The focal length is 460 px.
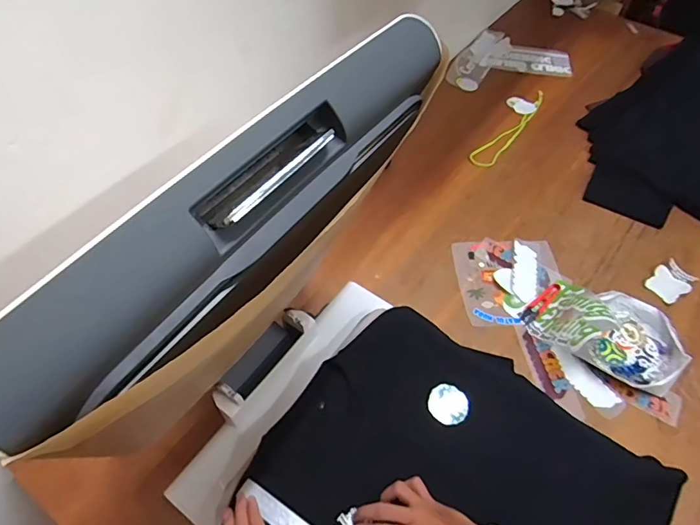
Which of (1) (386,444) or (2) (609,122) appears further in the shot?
(2) (609,122)

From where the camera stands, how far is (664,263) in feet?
3.064

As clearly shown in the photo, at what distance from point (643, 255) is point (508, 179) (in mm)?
328

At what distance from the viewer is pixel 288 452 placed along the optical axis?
2.265ft

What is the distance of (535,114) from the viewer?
117.6 centimetres

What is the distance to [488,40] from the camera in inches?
53.31

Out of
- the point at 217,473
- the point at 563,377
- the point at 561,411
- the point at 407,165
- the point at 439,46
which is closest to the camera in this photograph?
the point at 439,46

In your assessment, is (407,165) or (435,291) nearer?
(435,291)

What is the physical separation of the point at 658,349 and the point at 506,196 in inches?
16.90

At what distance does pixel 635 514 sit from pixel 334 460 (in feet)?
1.361

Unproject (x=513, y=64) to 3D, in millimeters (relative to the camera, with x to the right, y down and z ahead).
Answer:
(487, -588, 1338)

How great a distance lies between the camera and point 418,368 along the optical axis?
681 mm

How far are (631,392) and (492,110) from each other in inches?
30.35

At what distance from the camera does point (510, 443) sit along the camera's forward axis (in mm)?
612

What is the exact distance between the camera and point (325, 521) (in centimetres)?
67.5

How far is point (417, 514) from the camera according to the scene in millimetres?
527

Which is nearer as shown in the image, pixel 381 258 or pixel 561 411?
pixel 561 411

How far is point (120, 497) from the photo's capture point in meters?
0.651

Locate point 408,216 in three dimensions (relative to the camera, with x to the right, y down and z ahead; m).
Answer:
(0.130, -0.102, 1.003)

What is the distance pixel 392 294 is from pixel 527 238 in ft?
1.114

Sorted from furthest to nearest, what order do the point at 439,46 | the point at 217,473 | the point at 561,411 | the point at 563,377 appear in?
the point at 563,377 → the point at 561,411 → the point at 217,473 → the point at 439,46

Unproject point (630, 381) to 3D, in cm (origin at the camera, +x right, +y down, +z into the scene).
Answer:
(48.6, 20.6, 77.5)

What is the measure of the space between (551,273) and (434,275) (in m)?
0.242
